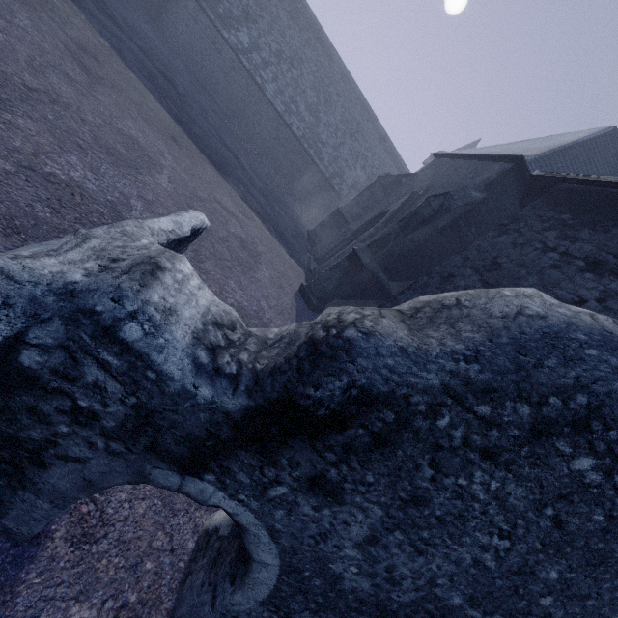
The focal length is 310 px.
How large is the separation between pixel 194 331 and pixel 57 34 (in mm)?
9818

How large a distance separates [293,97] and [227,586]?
25.8 metres

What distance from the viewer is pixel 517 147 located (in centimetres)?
1170

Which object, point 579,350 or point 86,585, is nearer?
point 579,350

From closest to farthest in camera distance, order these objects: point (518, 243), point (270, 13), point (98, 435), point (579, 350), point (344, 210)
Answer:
point (579, 350) < point (98, 435) < point (518, 243) < point (344, 210) < point (270, 13)

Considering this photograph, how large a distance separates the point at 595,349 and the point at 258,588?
2.54 metres

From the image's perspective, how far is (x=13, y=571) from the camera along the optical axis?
1971mm

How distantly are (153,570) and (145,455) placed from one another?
1.70 meters

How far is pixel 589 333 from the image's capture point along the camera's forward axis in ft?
4.93

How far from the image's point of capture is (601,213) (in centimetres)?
607

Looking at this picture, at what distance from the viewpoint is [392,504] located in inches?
69.6

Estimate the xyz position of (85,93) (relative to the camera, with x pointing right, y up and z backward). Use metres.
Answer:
(-4.70, 4.54, -6.50)

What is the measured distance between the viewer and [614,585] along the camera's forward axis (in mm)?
1901

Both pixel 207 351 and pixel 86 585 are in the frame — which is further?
pixel 86 585

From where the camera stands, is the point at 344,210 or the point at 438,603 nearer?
the point at 438,603

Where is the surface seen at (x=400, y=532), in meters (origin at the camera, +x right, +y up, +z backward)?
(0.55, -1.34, -1.85)

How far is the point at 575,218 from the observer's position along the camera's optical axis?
6.43 metres

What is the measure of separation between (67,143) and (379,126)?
27.4 m

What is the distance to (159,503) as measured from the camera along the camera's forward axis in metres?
2.92

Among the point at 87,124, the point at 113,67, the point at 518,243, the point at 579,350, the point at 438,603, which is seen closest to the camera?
the point at 579,350

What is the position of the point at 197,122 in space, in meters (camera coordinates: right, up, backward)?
(-4.69, 7.86, -12.99)

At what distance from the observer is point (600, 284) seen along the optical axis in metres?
4.98

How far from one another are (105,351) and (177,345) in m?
0.30
